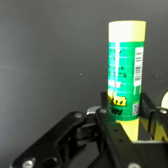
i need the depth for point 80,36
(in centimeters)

It's about 32.5 centimeters away.

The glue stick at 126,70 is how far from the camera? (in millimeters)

About 145 millimeters.

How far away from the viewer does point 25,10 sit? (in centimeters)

About 31.3 centimeters.

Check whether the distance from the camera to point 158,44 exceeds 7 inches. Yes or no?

Yes.

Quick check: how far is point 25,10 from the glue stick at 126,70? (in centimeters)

Just about 25.1 centimeters.

